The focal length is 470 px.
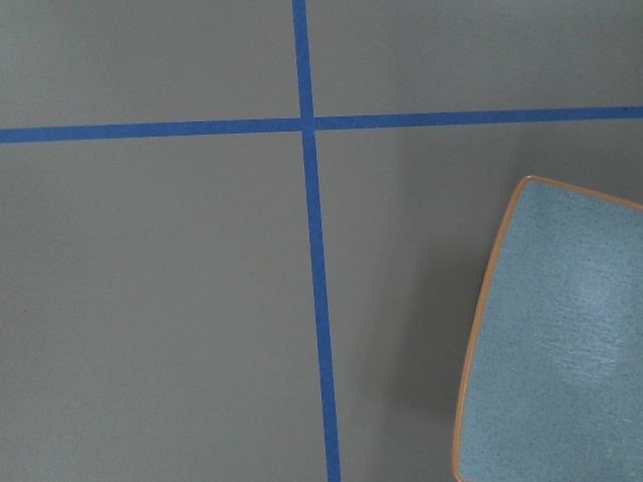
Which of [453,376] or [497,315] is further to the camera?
[453,376]

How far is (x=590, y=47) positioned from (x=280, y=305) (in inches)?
12.98

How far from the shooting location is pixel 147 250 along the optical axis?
1.104 feet

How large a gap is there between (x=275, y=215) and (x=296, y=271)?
45 mm

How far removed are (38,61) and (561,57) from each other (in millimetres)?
401

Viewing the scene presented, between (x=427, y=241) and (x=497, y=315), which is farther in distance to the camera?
(x=427, y=241)

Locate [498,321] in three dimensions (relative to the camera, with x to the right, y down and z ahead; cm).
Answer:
(12.0, 5.3, 31.5)

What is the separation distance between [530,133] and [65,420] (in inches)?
16.23

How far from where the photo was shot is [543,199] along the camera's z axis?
310mm

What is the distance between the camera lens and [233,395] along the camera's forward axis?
1.124 ft

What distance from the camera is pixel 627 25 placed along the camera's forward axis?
1.276 feet

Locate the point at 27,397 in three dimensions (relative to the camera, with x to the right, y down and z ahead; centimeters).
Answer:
(-20.5, 10.8, 32.4)

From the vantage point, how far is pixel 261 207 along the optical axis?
0.348m

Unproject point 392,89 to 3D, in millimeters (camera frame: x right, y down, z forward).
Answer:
(55, -119, 362)

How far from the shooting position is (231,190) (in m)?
0.345

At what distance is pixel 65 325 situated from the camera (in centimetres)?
32.8

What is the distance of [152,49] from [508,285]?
30.3 centimetres

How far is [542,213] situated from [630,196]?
13.3cm

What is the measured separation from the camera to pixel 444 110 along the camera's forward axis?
14.46 inches

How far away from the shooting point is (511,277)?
0.317 m

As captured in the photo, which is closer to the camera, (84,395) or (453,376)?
(84,395)
